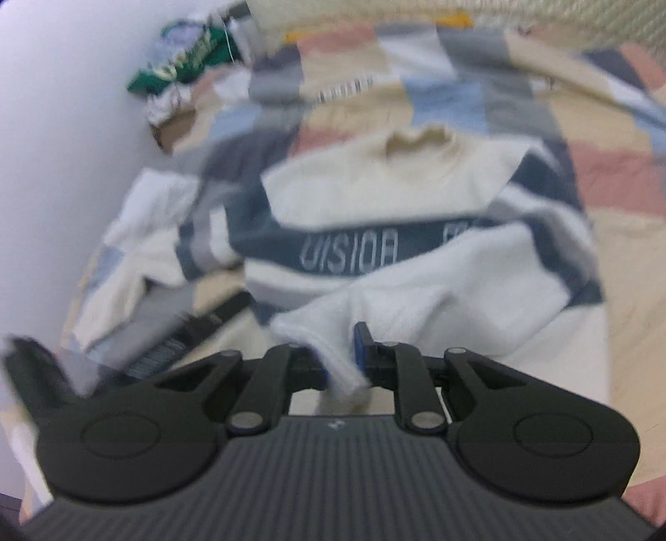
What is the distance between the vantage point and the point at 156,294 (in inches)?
18.15

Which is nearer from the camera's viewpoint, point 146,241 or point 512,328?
point 512,328

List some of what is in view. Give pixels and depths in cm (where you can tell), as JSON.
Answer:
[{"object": "lettering", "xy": [348, 254], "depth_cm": 41.6}, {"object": "patchwork quilt", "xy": [479, 96], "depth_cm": 54.0}, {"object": "sweater", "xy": [375, 200], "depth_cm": 45.1}, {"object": "sleeve", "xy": [437, 300]}]

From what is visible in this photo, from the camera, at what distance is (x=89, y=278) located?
1.649 feet

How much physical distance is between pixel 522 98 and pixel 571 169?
212mm

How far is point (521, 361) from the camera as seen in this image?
274 mm

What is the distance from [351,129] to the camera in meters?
0.622

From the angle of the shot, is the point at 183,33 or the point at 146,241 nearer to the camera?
the point at 146,241

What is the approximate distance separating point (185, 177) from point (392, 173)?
408 millimetres

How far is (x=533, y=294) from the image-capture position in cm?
26.6

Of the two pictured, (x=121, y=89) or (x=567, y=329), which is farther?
(x=121, y=89)

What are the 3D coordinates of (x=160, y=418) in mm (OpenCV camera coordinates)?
(-37, 34, 51)

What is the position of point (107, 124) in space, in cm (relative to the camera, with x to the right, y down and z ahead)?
(-89.6, -51.7, 87.0)

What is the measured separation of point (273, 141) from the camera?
1.941 ft

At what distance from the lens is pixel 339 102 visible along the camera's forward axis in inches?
25.69

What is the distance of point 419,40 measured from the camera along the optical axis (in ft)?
1.997

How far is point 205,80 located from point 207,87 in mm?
54

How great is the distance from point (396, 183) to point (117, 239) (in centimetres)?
54.4
